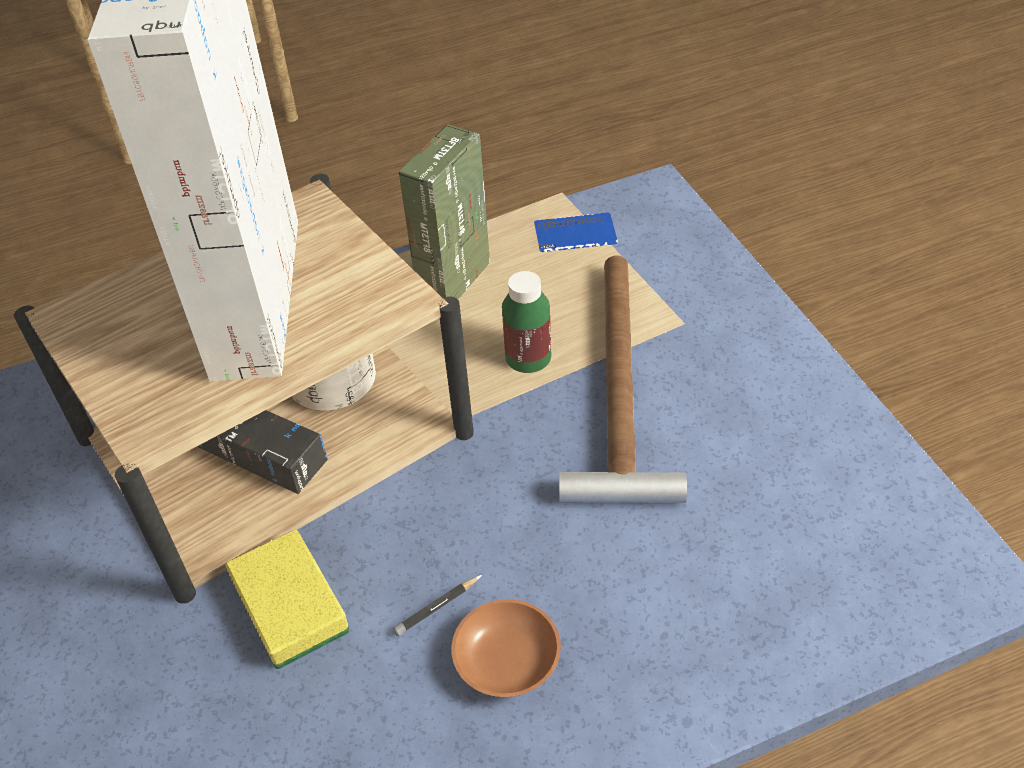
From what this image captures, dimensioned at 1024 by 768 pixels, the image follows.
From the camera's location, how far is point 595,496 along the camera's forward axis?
0.987m

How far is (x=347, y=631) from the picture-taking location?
36.36 inches

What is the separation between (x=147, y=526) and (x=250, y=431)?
0.165m

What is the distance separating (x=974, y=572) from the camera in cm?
93.8

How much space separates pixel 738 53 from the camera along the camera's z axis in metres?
2.774

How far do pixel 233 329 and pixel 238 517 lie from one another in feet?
0.709

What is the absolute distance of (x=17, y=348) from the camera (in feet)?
7.192

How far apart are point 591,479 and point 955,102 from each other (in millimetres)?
2000

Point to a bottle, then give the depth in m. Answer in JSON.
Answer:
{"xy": [526, 324], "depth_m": 1.064}

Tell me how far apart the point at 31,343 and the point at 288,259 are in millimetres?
234

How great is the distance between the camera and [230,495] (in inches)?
39.96

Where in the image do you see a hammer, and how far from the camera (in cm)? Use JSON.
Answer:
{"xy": [620, 416], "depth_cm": 103.6}

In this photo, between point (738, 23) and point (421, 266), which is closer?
point (421, 266)

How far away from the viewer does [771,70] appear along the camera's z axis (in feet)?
8.914

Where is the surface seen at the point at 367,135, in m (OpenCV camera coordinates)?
(-0.332, -0.571, 2.614)

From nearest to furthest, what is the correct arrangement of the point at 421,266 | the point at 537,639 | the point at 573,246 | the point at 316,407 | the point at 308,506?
the point at 537,639 < the point at 308,506 < the point at 316,407 < the point at 421,266 < the point at 573,246

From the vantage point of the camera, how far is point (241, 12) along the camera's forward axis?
845 millimetres

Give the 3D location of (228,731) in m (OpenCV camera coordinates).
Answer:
(-0.218, 0.267, 0.874)

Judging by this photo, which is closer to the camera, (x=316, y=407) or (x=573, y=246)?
(x=316, y=407)
